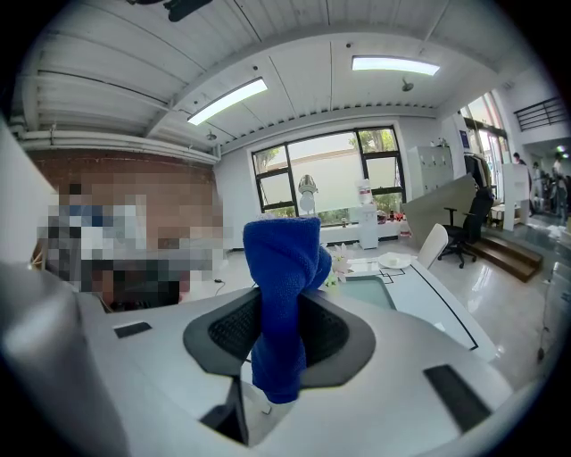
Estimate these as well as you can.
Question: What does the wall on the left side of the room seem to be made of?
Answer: It seems to be made of reddish-brown brick.

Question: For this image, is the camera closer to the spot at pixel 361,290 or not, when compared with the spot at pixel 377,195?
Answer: yes

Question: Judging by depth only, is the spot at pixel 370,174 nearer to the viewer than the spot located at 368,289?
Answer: no

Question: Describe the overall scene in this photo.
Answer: A wide, fisheye view shows a bright indoor workspace with white walls, a ridged white ceiling and a large dark-framed window. In the foreground, a dark gripper holds a piece of blue fabric near a white table with various items on it. A black office chair stands on the right, some people are in the background, and part of the left side is pixelated.

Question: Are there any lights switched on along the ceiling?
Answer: Yes, two long ceiling lights are glowing.

